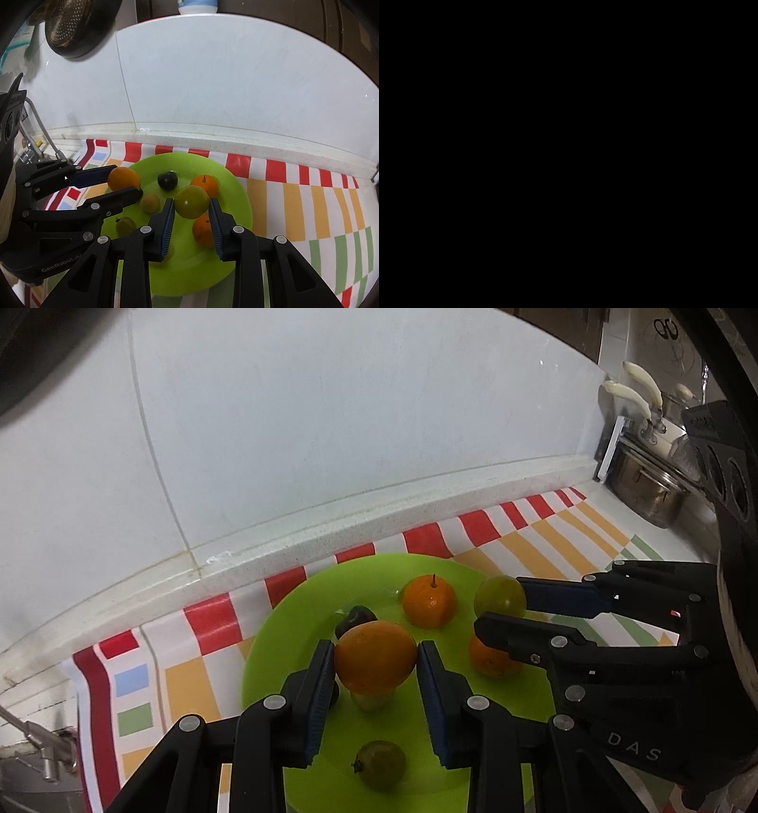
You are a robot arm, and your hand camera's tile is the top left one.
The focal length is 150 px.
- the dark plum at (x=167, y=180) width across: 3.1 centimeters.
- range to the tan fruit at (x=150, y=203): 18.9 centimeters.
